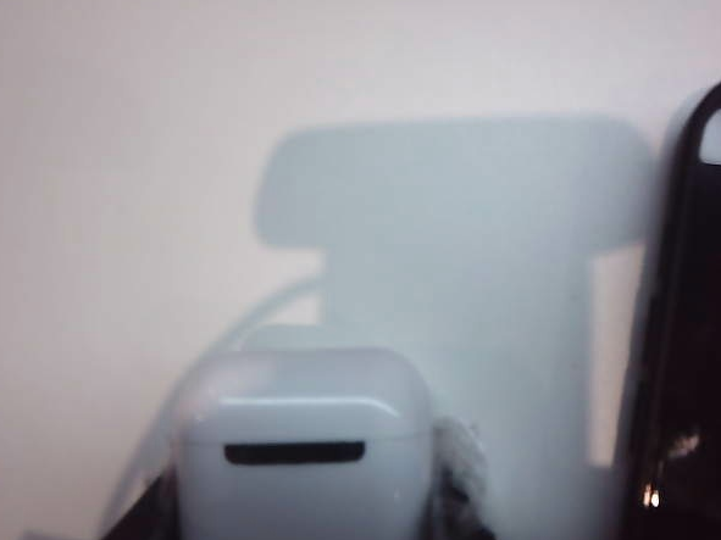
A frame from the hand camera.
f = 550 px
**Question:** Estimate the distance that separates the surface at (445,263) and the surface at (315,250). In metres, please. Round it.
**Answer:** 0.03 m

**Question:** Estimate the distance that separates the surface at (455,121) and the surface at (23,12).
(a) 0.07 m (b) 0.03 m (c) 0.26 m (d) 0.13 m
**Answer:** d

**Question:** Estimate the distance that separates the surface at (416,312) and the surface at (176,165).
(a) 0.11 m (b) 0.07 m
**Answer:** b

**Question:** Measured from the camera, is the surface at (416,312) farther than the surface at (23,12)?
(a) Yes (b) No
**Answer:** b

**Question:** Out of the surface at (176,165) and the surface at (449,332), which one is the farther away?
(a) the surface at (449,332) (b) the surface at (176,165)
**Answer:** b

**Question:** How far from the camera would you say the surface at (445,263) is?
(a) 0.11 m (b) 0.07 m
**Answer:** a

